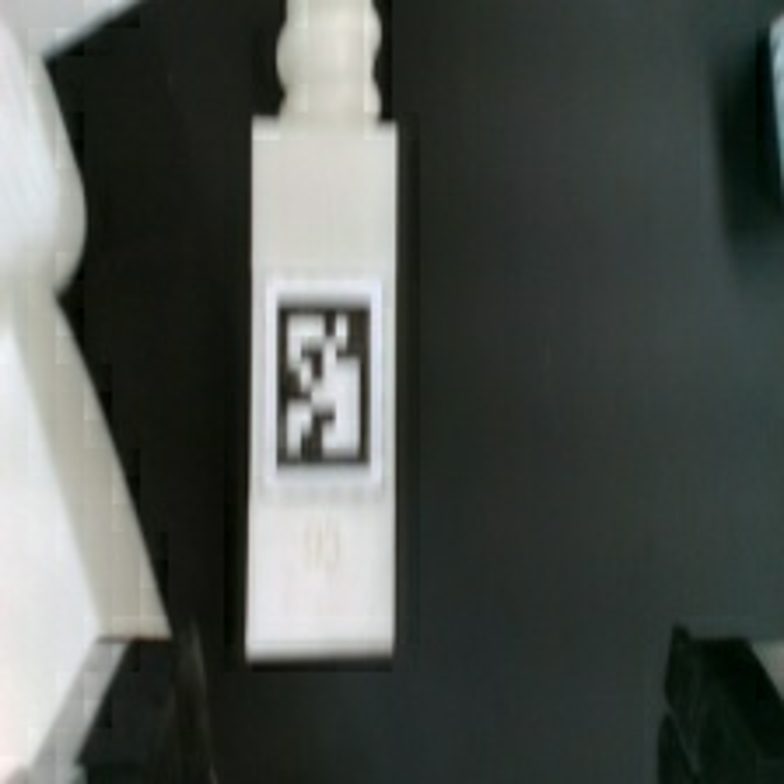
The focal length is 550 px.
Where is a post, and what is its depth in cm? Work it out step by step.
Position in the image: (323, 526)
Edges: (252, 330), (392, 331)
Apparent size = √((392 - 252)² + (331 - 330)²) = 140 px
True size ≈ 2.9 cm
Depth = focal length × true size / apparent size = 550 × 2.9 / 140 = 11.4 cm
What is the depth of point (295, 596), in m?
0.12
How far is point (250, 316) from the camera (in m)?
0.15
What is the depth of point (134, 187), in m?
0.15
